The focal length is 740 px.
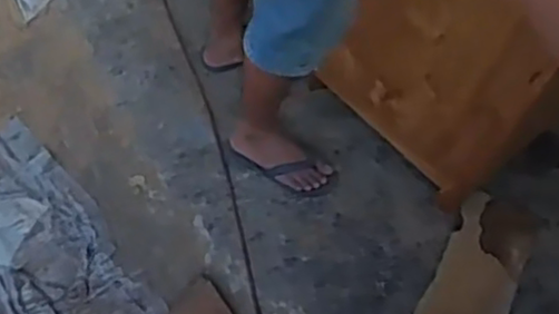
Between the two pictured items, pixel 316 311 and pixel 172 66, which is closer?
pixel 316 311

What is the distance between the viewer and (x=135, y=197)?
5.469ft

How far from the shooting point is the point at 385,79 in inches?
63.38

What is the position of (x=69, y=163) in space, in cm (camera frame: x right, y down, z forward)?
(-48.9, 1.3, 170.2)

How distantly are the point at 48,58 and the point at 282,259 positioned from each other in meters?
0.790

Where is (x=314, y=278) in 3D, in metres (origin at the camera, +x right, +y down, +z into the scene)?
(0.071, 0.252, 1.532)

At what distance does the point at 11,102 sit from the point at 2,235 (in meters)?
0.361

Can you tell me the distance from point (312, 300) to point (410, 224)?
0.932ft

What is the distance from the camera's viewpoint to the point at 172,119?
1.736m

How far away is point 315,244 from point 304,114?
0.345 meters

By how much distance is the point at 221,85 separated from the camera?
5.721ft

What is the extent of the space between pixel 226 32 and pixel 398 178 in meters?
0.497

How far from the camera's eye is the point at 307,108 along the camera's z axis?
1.771m

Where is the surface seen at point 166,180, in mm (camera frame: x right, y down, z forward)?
(-258, 55, 1682)

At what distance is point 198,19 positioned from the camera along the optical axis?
186.3cm

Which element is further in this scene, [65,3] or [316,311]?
[65,3]

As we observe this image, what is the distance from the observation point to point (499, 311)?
1.531 meters

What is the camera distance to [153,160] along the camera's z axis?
1697 millimetres

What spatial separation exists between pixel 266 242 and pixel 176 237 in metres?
0.203

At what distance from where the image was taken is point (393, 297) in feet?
5.089
